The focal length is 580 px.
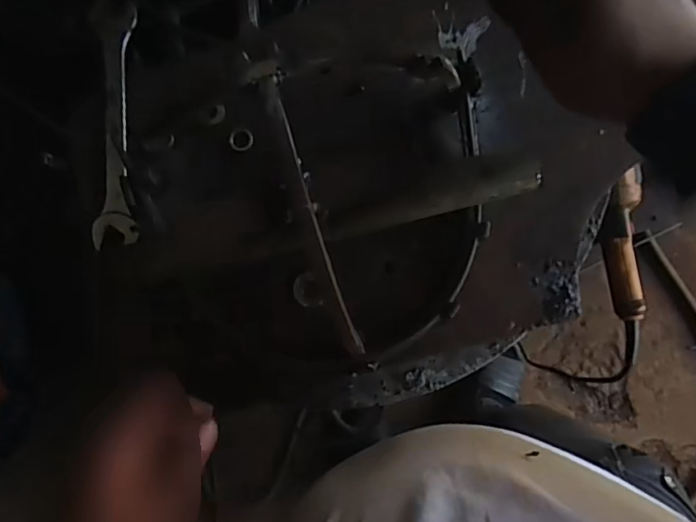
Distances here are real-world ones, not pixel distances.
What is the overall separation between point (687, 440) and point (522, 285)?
964mm

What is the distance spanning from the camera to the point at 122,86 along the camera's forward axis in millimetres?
461

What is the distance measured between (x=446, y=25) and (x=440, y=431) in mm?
307

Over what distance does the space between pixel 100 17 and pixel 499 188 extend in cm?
34.9

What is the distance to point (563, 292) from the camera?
40.8 cm

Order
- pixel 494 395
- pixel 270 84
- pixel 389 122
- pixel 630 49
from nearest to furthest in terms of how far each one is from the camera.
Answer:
pixel 630 49, pixel 270 84, pixel 389 122, pixel 494 395

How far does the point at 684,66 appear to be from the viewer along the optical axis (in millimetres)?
276

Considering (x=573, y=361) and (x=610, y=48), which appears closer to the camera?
(x=610, y=48)

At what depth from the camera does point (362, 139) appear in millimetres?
447

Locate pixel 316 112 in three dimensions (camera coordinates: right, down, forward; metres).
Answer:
(-0.024, -0.115, 0.445)

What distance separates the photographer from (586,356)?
119.4 cm

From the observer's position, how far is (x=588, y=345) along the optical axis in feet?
3.935

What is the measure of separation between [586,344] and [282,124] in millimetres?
1049

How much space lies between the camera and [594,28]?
0.917 feet

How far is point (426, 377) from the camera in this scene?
0.424 metres

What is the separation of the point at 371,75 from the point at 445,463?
0.292m

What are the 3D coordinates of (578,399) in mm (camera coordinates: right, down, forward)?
(464, 280, 1181)

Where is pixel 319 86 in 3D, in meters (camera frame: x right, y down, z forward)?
(-0.022, -0.135, 0.445)

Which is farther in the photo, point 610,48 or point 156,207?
point 156,207

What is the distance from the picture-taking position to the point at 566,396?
118.5 centimetres

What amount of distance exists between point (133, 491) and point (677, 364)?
1165 mm

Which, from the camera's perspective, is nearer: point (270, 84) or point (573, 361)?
point (270, 84)

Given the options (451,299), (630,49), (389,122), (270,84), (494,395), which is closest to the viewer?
(630,49)
